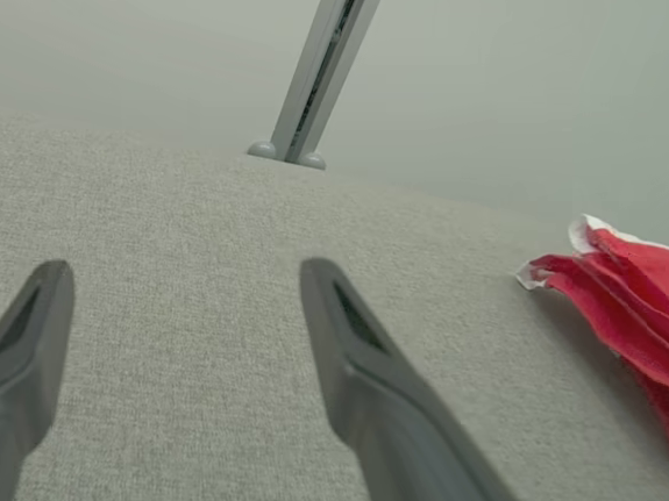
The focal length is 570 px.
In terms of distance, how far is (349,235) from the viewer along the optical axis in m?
0.361

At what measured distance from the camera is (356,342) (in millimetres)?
86

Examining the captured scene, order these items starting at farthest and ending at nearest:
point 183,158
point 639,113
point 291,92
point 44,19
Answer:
point 639,113 > point 291,92 > point 44,19 > point 183,158

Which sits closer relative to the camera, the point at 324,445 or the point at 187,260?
the point at 324,445

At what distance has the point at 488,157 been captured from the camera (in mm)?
897

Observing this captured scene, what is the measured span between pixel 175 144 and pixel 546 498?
312mm

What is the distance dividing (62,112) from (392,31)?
0.437 metres

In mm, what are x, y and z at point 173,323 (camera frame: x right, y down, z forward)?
(-67, 31, 235)

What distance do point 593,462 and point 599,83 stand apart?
71.8 cm

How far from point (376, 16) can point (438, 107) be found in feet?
0.529

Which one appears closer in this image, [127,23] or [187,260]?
[187,260]

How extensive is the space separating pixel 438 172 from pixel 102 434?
2.516 ft

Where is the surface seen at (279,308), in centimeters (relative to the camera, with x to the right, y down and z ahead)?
(-2.6, 2.8, 27.1)

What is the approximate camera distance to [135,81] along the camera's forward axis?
0.693m

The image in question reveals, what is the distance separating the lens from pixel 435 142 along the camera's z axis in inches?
33.81

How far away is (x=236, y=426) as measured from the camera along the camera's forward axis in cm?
20.6

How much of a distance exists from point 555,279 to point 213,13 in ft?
1.684

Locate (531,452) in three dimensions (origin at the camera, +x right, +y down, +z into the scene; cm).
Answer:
(7.9, 8.4, 25.9)

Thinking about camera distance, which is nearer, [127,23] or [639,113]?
[127,23]

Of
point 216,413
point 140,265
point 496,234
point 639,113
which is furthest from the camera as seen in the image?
point 639,113

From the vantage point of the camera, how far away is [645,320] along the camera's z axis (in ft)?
1.016

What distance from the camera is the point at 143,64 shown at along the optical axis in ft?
2.236

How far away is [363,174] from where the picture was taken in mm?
861
